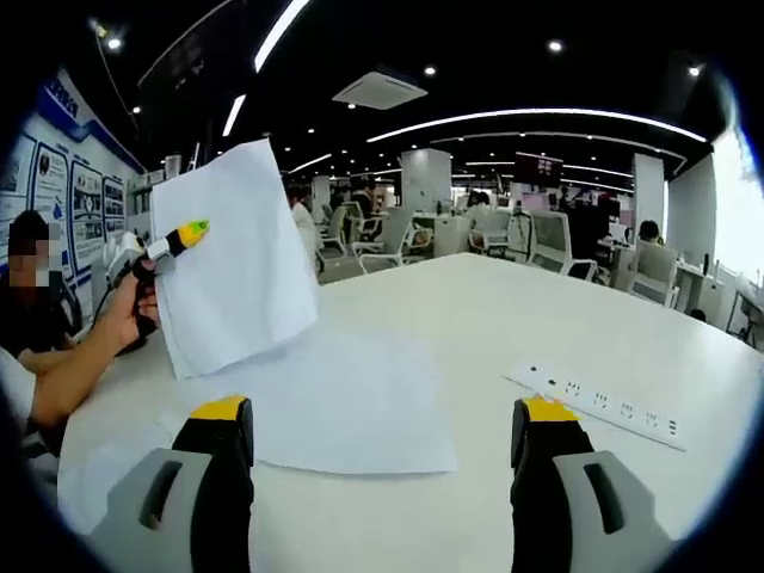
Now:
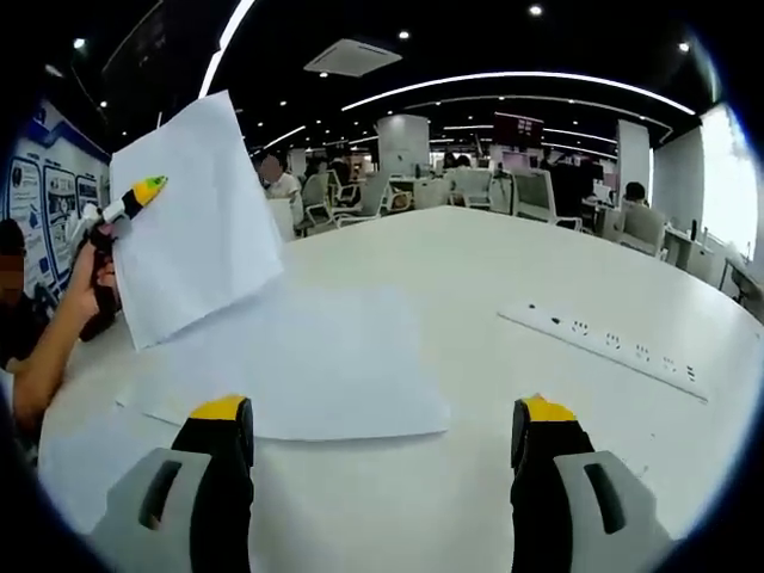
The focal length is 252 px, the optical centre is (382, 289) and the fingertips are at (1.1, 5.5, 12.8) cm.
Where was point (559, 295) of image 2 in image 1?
[563, 353]
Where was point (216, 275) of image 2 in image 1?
[255, 319]
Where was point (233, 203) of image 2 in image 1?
[274, 253]
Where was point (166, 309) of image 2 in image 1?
[208, 346]
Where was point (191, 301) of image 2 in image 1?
[231, 341]
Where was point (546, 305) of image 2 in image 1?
[547, 366]
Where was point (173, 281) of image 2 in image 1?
[216, 322]
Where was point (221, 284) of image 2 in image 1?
[260, 329]
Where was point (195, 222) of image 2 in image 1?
[239, 271]
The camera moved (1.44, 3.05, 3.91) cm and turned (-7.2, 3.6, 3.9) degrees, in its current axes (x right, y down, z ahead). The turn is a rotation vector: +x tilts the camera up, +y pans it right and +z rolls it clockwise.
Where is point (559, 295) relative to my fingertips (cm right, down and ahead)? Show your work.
In image 1: (563, 353)
Lens distortion: too large to triangulate
Estimated depth ≈ 25.8 cm
Right of the camera ≈ 22.1 cm
Down from the camera ≈ 0.7 cm
From the fingertips = (right, down, depth) − fingertips = (22.1, 0.7, 25.8) − (1.1, 5.5, 12.8) = (21.0, -4.8, 13.0) cm
Would closing now pinch that exact spot? no
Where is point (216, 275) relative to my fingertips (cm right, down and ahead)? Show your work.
In image 1: (255, 319)
Lens distortion: too large to triangulate
Estimated depth ≈ 22.4 cm
Right of the camera ≈ -17.5 cm
Down from the camera ≈ -1.6 cm
From the fingertips = (right, down, depth) − fingertips = (-17.5, -1.6, 22.4) − (1.1, 5.5, 12.8) = (-18.6, -7.1, 9.6) cm
Would closing now pinch that exact spot? no
